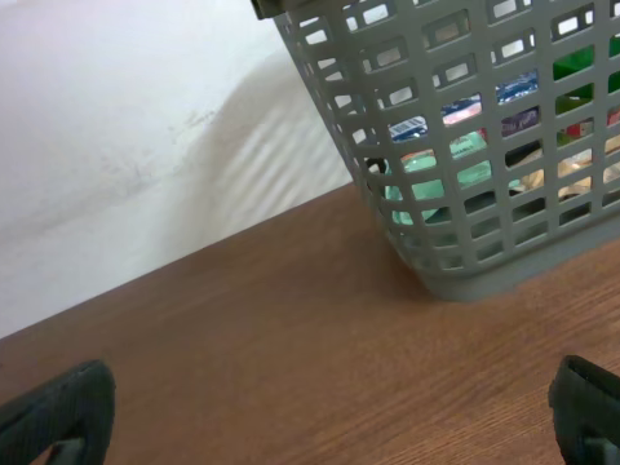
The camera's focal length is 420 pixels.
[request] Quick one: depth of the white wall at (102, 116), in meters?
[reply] 0.548 meters
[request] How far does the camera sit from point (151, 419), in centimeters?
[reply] 37.8 centimeters
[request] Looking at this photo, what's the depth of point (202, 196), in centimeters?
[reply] 61.2 centimeters
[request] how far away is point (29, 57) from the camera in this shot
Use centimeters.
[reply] 51.0 centimeters
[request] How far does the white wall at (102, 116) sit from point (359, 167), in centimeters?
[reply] 39.6 centimeters
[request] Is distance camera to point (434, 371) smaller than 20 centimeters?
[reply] no
